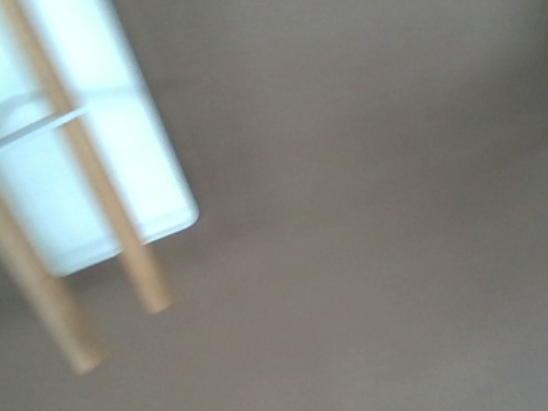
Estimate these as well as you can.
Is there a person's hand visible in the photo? No, there is no hand in view.
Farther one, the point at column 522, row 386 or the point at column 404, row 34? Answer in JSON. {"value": "point at column 522, row 386"}
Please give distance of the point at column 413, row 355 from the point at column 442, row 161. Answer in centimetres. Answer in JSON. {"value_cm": 18.9}
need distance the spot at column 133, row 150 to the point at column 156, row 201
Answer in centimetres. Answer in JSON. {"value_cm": 3.8}
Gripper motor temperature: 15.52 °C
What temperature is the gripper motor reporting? 15.52 °C
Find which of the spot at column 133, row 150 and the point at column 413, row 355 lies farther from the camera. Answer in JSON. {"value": "point at column 413, row 355"}
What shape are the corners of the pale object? Rounded
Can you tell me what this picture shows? It is a blurry view of two light-brown wooden-looking rods in front of a bright white, round-cornered object, against a plain grey-brown surface.
